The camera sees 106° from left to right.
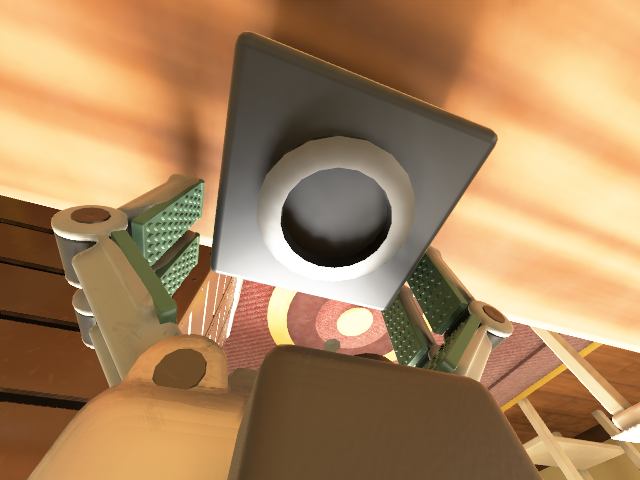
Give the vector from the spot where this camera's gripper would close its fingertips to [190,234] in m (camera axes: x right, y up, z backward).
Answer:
(-0.057, 0.009, 0.013)

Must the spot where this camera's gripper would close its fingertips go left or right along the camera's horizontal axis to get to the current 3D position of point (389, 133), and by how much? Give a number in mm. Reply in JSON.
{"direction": "right", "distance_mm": 28}

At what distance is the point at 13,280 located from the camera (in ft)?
1.040

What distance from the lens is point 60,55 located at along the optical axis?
0.097 metres

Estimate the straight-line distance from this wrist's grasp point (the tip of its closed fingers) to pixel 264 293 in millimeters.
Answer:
1145

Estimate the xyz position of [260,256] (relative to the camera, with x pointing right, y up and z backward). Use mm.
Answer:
(-23, -6, -91)

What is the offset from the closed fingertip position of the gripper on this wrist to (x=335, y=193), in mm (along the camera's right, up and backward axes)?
(13, 22, 57)

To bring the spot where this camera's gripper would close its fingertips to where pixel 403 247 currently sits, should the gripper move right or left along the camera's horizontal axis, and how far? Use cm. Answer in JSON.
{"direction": "right", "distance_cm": 3.9}

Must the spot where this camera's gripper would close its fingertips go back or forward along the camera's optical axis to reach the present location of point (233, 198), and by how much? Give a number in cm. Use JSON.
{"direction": "back", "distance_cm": 5.6}

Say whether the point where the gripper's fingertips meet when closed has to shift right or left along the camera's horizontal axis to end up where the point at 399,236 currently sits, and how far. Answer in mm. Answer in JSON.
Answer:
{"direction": "right", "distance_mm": 35}

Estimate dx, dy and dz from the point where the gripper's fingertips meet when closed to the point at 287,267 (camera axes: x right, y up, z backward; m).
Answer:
(-0.004, -0.004, 0.046)

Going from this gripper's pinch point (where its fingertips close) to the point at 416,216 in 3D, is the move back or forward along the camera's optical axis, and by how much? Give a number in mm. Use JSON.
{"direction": "back", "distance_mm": 52}

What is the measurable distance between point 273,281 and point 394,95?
7.6 centimetres

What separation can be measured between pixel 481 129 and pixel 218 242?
9.2 cm

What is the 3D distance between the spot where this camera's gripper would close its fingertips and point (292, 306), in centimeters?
112.6

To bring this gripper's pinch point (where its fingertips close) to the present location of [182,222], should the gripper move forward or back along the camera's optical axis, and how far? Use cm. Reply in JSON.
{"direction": "back", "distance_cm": 3.5}

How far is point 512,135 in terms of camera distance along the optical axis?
11.6 centimetres

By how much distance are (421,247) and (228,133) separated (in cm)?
7.6

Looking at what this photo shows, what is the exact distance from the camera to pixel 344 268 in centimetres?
8.8

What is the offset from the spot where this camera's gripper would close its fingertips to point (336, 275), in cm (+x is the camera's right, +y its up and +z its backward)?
(1.4, -0.6, 4.6)
